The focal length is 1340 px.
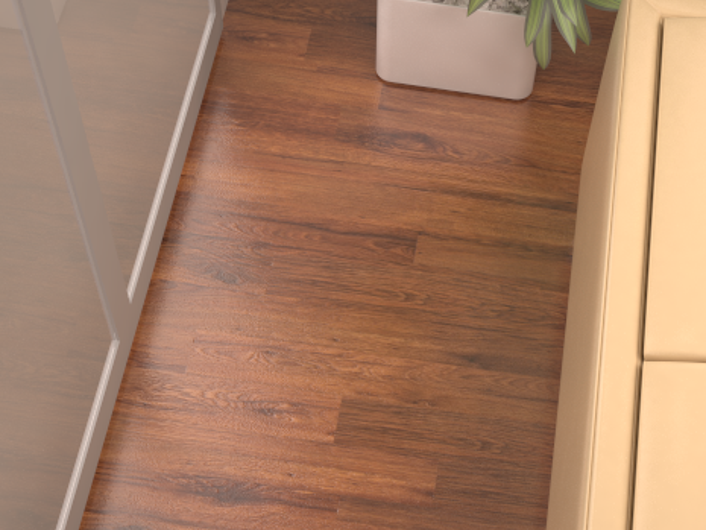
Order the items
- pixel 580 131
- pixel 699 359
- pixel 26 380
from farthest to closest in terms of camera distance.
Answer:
pixel 580 131, pixel 26 380, pixel 699 359

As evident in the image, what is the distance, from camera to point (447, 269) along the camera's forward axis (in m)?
3.31

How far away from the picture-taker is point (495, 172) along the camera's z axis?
349 centimetres

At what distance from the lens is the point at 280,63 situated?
369 cm

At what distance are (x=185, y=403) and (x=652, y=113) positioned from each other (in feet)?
4.11

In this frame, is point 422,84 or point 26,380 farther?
point 422,84

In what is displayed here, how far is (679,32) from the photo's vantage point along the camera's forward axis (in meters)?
2.63

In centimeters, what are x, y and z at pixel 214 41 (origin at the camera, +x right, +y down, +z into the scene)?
(-36, -58, 365)

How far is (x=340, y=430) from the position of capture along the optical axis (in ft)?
10.0

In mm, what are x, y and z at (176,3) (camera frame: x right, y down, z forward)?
(-404, -601, 3231)

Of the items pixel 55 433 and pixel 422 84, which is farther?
pixel 422 84

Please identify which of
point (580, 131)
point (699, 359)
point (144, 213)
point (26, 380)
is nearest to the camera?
point (699, 359)

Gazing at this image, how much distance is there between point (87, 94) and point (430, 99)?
4.04 feet

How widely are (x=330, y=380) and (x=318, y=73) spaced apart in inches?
37.4

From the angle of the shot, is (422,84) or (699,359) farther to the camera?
(422,84)

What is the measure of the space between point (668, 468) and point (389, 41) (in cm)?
175

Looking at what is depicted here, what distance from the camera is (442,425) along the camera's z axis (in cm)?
306

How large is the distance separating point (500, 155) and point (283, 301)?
72 centimetres

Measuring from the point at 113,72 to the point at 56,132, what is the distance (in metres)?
0.35

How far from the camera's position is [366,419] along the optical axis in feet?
10.1

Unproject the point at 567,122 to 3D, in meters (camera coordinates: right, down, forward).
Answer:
(0.57, -0.38, 3.59)

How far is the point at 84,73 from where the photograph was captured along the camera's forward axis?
260 cm

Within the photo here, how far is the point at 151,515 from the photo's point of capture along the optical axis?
2.93 metres
